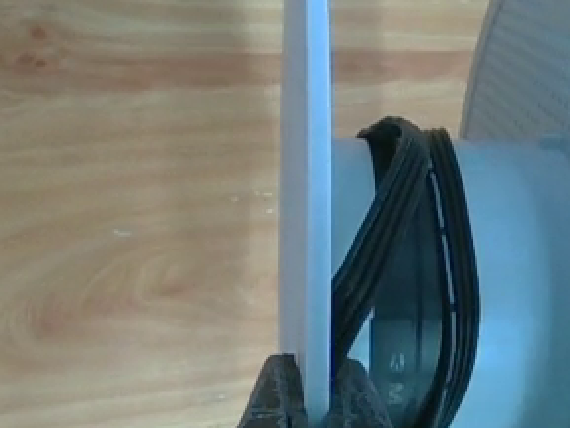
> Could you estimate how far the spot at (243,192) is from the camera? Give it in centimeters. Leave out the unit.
38.3
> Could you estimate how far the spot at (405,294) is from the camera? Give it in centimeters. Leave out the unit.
16.2
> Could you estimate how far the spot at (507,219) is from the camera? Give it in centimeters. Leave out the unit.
16.9
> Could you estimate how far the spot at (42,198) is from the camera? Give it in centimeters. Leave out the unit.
34.7
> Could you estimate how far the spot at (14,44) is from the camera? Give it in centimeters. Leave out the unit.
33.6
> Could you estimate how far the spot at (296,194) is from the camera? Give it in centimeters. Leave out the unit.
12.9
